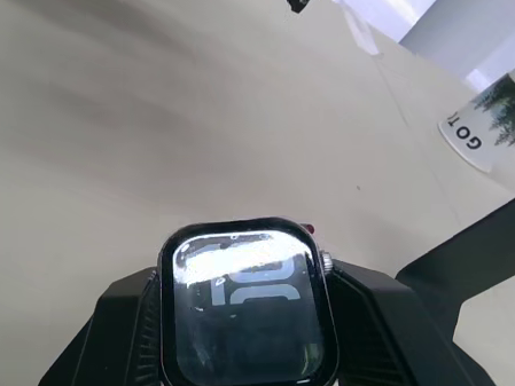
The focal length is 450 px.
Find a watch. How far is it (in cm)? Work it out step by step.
Location: (248, 336)
Edge pixels: (161, 321), (329, 308)
Span in pixels = √((329 - 161)² + (321 - 308)²) = 169 px
Actual span ≈ 3.2 cm
Depth = focal length × actual span / span in pixels = 450 × 3.2 / 169 = 8.5 cm
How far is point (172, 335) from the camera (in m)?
0.09
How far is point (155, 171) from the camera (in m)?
0.21
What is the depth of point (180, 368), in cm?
8.4
